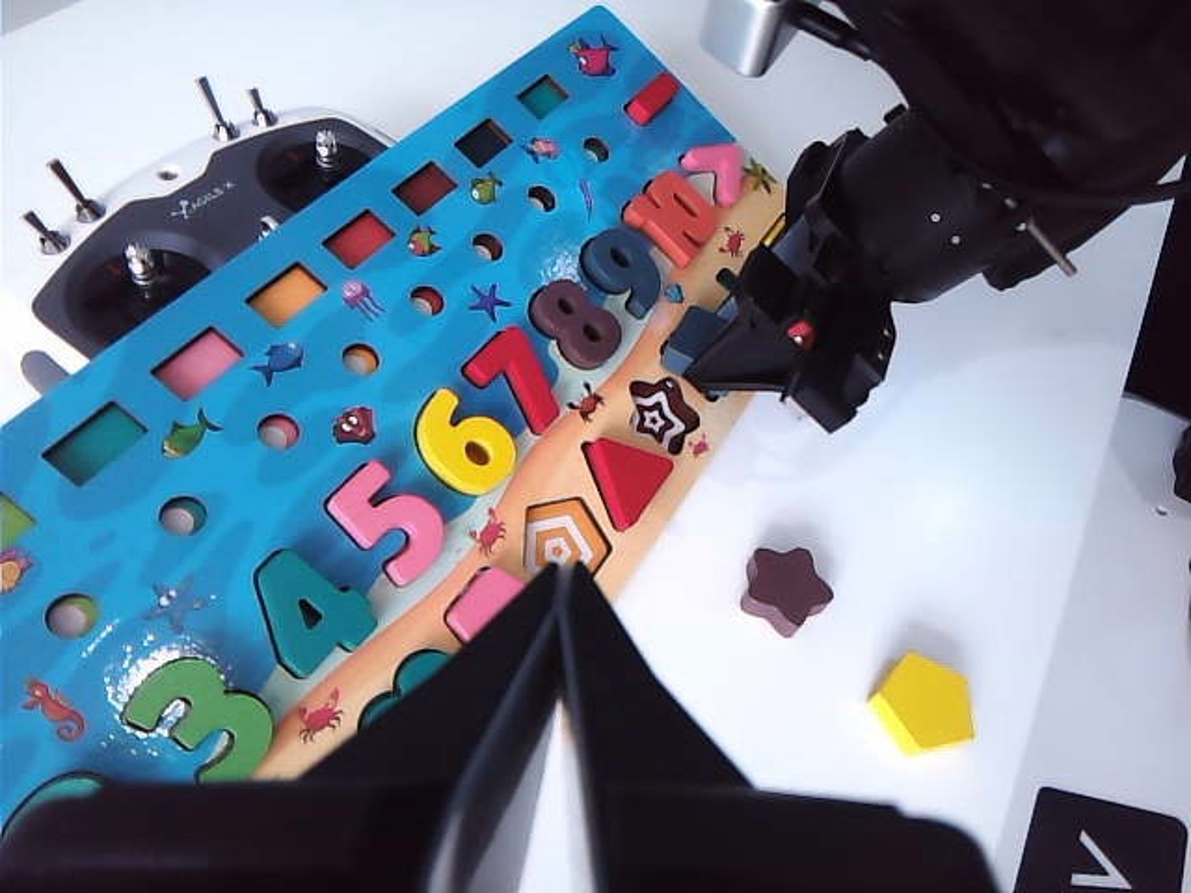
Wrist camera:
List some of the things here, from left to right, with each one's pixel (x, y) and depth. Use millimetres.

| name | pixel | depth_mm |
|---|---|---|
| black remote controller | [129, 252] | 277 |
| blue wooden puzzle board | [146, 493] | 246 |
| green number three | [194, 681] | 232 |
| pink number five | [352, 506] | 264 |
| red triangle block | [628, 479] | 313 |
| brown star block | [661, 412] | 343 |
| brown star block | [784, 588] | 311 |
| yellow pentagon block | [923, 704] | 297 |

